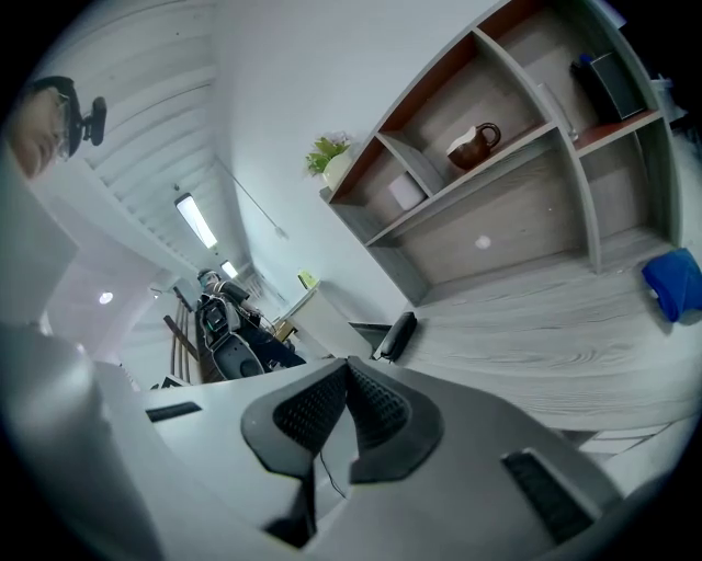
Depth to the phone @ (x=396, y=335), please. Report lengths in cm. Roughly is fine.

52 cm

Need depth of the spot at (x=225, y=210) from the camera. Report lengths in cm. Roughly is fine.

225 cm

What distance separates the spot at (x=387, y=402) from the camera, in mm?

70 mm

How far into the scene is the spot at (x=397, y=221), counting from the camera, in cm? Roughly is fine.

47 cm

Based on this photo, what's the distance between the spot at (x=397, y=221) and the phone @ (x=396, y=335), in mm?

362 mm

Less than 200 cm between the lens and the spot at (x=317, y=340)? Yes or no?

yes

